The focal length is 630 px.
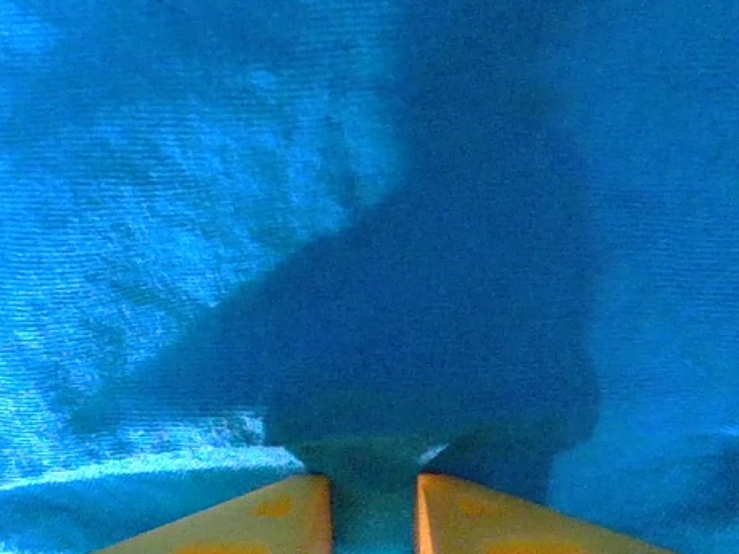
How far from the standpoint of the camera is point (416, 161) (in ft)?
0.23

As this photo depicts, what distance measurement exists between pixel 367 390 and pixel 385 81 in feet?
0.12

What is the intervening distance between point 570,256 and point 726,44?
0.088 ft

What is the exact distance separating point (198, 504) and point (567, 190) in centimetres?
6.6

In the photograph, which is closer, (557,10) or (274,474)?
(557,10)

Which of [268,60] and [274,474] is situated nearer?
[268,60]

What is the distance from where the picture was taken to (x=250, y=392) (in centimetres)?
8.2

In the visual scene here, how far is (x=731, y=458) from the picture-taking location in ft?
0.28

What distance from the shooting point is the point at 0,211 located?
0.07m

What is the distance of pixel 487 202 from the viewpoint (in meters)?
0.07

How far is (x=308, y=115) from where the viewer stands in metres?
0.07

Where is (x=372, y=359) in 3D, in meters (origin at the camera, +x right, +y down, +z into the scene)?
(0.000, 0.010, 0.079)

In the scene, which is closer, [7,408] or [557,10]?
[557,10]

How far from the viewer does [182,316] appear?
7.8 centimetres

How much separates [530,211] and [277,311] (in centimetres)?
3.2

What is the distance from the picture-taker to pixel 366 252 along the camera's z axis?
0.07m

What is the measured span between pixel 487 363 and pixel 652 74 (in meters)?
0.04

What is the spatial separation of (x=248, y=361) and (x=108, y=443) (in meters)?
0.02

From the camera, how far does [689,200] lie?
2.78 inches

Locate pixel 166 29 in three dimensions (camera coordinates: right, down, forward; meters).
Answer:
(-0.021, -0.026, 0.065)

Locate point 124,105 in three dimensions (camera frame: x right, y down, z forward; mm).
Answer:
(-27, -19, 69)
